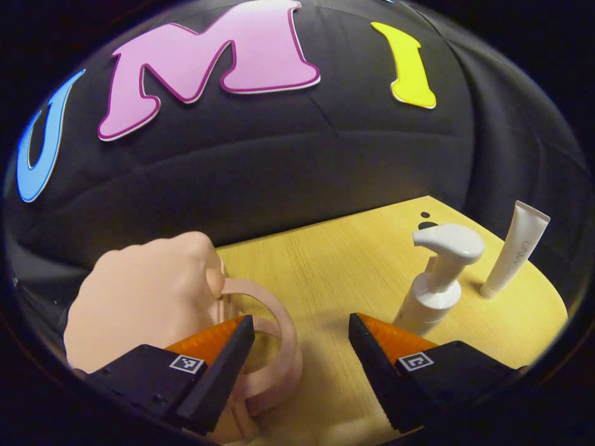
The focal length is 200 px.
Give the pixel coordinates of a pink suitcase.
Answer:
(145,304)

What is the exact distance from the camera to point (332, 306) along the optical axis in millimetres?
275

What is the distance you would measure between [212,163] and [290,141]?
139 mm

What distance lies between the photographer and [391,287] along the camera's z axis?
0.936ft

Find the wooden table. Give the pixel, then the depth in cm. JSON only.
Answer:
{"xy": [336, 259], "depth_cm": 36.5}

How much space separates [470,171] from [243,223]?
779mm

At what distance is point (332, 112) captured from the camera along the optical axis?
299mm

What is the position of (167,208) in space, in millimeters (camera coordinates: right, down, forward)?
(-248, -33, 325)

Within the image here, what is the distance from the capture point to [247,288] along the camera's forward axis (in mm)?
183

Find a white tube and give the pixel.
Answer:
(515,248)

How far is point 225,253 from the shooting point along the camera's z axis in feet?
1.400

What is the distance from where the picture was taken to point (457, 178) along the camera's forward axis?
0.504m

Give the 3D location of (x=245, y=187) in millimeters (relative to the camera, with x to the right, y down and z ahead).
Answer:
(-96, -74, 354)

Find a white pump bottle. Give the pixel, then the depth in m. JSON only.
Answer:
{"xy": [439, 272], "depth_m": 0.123}

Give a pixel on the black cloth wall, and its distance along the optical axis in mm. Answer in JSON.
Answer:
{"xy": [305, 161], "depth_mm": 354}

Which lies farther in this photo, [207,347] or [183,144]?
[183,144]

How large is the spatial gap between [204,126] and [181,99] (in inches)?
2.75

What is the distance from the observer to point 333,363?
190 millimetres

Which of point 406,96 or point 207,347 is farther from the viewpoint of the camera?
point 406,96

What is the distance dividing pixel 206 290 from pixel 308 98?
1.115 feet

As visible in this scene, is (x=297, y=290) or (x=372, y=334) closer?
(x=372, y=334)

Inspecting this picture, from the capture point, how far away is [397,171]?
1.417 feet
